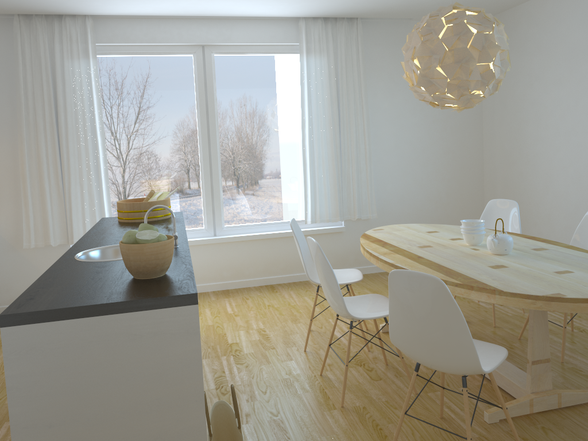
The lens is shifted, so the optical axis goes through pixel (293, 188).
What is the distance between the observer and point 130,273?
1.92 meters

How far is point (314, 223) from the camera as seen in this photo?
17.3 feet

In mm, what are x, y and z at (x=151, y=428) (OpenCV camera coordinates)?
(-475, 797, 1691)

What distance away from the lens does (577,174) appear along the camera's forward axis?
14.6 ft

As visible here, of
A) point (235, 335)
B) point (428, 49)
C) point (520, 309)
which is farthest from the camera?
point (520, 309)

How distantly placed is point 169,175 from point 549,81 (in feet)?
12.2

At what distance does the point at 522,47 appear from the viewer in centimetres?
502

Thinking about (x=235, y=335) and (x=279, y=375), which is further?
(x=235, y=335)

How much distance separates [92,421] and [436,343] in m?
1.30

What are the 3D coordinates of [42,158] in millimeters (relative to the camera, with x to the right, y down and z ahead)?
(-2283, -270, 4619)

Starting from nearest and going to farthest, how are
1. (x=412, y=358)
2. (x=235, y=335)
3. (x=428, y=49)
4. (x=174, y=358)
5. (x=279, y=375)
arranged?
(x=174, y=358) < (x=412, y=358) < (x=428, y=49) < (x=279, y=375) < (x=235, y=335)

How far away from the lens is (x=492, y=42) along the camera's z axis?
2.81 m

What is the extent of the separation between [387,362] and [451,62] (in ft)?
6.24

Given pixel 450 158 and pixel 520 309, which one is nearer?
pixel 520 309

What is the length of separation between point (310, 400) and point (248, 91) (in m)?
3.25

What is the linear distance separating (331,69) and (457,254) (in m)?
2.78

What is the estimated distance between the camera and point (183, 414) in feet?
5.62

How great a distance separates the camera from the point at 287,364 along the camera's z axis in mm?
3333

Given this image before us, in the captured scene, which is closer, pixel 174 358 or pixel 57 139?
pixel 174 358

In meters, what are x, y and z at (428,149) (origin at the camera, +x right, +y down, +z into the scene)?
(1.48, -0.43, 5.61)

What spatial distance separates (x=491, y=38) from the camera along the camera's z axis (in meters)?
2.80

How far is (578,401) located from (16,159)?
15.4 ft

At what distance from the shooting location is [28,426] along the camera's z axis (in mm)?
1601
